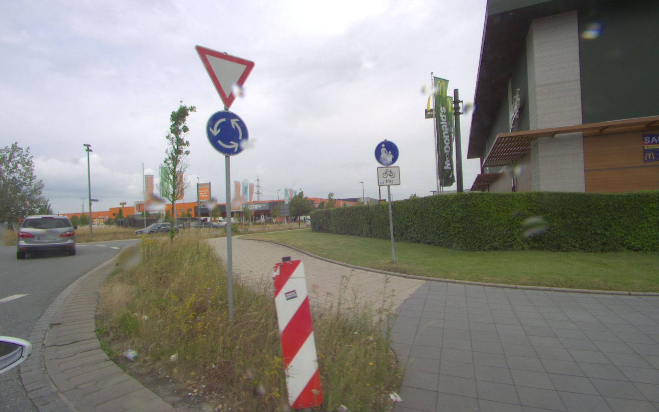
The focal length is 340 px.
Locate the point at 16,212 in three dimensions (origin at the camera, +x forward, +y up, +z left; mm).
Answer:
(39954, -10, 37115)

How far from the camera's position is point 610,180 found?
43.4ft

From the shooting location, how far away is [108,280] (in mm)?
7418

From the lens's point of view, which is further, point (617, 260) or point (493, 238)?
point (493, 238)

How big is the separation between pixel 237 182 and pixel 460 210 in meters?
66.5

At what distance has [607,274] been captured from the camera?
6.30 meters

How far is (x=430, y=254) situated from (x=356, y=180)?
3458mm

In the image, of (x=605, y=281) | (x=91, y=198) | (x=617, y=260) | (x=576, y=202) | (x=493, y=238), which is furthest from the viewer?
(x=91, y=198)

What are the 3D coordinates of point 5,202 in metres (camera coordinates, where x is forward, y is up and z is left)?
(40.32, 1.19, 38.78)

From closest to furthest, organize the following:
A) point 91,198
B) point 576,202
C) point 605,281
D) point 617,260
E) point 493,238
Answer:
point 605,281, point 617,260, point 576,202, point 493,238, point 91,198

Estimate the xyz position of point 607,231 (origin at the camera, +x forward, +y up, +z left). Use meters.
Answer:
(8.58, -0.48, -7.06)

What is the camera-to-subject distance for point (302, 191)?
151 feet

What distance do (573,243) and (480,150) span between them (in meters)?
39.0

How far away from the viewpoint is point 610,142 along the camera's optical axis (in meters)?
13.2

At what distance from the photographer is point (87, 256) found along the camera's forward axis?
40.5 ft

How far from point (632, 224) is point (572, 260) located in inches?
82.9

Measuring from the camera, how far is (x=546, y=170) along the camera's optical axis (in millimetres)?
14010

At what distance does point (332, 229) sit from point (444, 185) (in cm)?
1042

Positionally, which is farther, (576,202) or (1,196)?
(1,196)

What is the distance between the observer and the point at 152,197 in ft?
156

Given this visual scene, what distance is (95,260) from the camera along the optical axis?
11.1 meters

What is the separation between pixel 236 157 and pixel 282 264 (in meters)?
4.70
